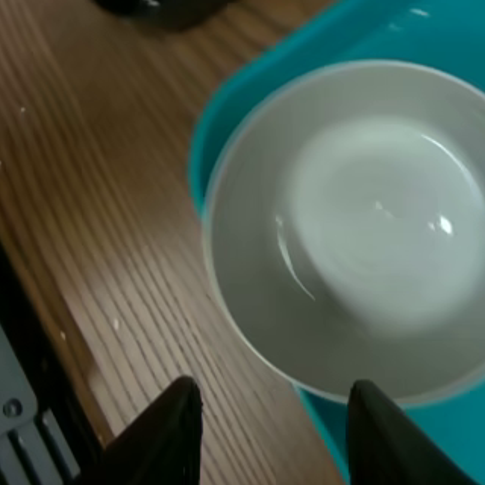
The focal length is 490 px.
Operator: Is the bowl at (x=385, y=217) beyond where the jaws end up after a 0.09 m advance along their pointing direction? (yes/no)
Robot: yes
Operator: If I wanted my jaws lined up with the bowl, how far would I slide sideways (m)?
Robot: right 0.048
